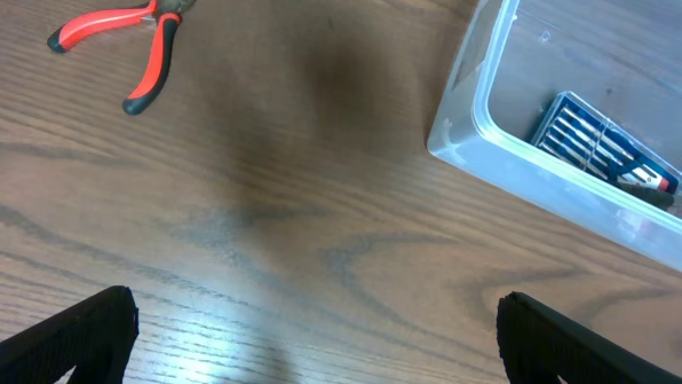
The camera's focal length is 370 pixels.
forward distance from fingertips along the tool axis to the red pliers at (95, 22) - 22.0cm
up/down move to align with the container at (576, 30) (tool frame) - up by 4.6cm
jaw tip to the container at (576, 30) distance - 37.6cm
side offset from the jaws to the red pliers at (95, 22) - left by 16.2cm
